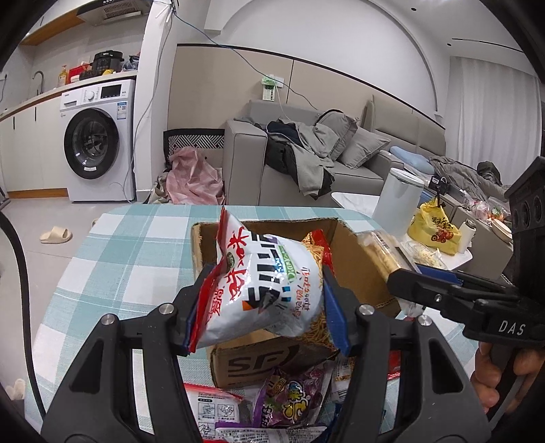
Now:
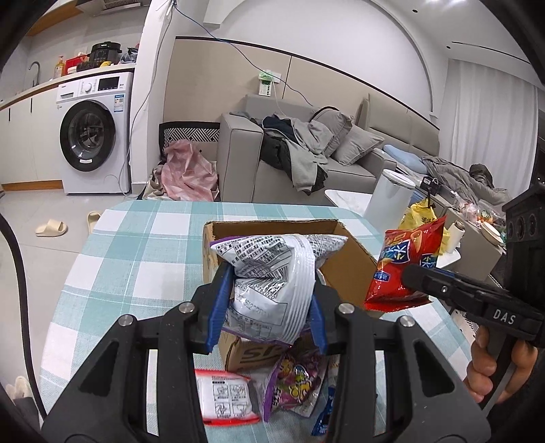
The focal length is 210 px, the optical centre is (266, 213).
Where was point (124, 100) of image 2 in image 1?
[127, 108]
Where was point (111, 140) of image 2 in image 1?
[115, 148]
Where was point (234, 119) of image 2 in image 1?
[238, 124]
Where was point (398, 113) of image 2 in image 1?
[403, 114]
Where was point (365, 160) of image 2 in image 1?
[372, 162]
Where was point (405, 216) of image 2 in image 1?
[415, 217]
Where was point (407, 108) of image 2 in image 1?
[412, 109]
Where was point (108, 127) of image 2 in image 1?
[111, 135]
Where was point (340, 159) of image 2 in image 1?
[346, 162]
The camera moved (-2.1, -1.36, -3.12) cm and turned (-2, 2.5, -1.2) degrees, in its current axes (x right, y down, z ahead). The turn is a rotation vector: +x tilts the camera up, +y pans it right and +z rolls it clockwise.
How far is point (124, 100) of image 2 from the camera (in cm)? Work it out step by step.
Match in image 1: (127, 108)
Lens distortion: too large to triangulate
Depth ≈ 120.7 cm
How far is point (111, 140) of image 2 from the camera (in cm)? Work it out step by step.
Match in image 1: (115, 148)
Lens distortion: too large to triangulate
Depth ≈ 129.2 cm
